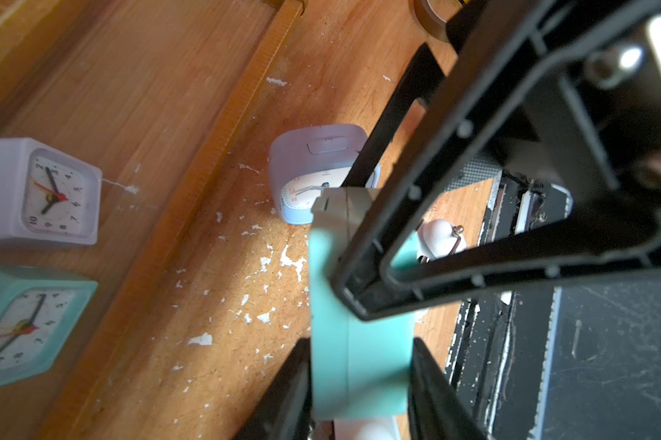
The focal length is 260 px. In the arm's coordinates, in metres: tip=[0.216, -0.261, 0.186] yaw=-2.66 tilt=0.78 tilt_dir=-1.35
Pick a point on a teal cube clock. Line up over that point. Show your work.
Teal cube clock: pixel (49, 308)
Where the gripper would land: (356, 349)
Gap right in the picture ≈ -0.175 m
Gap up in the picture ≈ 0.009 m
Picture right, in the arm's axes = (cos(yaw), sin(yaw)) = (cos(-2.66), sin(-2.66)) = (-0.886, -0.463)
Picture up, in the arm's axes = (-sin(yaw), cos(yaw)) = (0.463, -0.886)
Move = gap right * picture right + gap up * picture up = -0.175 * (-0.886, -0.463) + 0.009 * (0.463, -0.886) = (0.159, 0.073) m
New position = tip + move = (0.216, -0.261) + (0.159, 0.073) = (0.375, -0.188) m
Length of the move = sqrt(0.159^2 + 0.073^2) = 0.175 m
Lined up before moving (within 0.02 m)? 0.175 >= 0.02, so no
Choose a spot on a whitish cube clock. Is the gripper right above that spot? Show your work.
Whitish cube clock: pixel (47, 216)
Where the gripper would land: (356, 349)
Gap right in the picture ≈ -0.180 m
Gap up in the picture ≈ 0.063 m
Picture right, in the arm's axes = (cos(yaw), sin(yaw)) = (cos(-2.66), sin(-2.66)) = (-0.886, -0.463)
Picture up, in the arm's axes = (-sin(yaw), cos(yaw)) = (0.463, -0.886)
Move = gap right * picture right + gap up * picture up = -0.180 * (-0.886, -0.463) + 0.063 * (0.463, -0.886) = (0.189, 0.028) m
New position = tip + move = (0.216, -0.261) + (0.189, 0.028) = (0.405, -0.233) m
Length of the move = sqrt(0.189^2 + 0.028^2) = 0.191 m
Lined up (within 0.02 m)? 0.191 >= 0.02, so no
